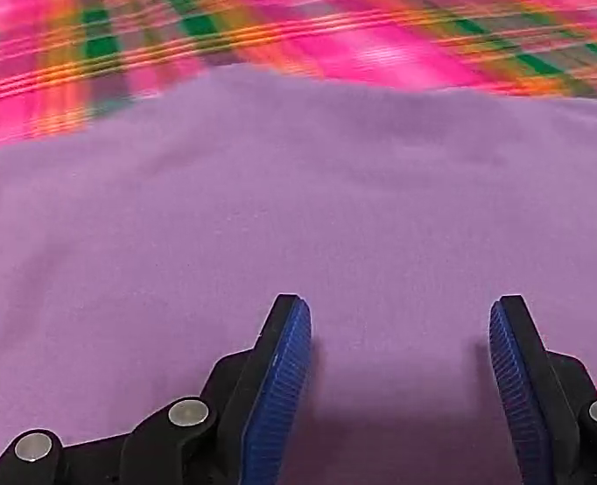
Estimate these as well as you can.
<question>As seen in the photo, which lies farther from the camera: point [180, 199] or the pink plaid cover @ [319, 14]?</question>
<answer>pink plaid cover @ [319, 14]</answer>
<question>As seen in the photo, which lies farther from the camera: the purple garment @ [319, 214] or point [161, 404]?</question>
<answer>purple garment @ [319, 214]</answer>
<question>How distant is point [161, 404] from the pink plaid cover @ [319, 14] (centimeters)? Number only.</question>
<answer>33.8</answer>
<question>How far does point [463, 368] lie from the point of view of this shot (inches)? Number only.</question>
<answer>6.0</answer>
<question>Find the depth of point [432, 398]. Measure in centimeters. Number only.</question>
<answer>14.6</answer>
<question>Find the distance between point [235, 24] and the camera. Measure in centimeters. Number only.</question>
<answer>38.3</answer>
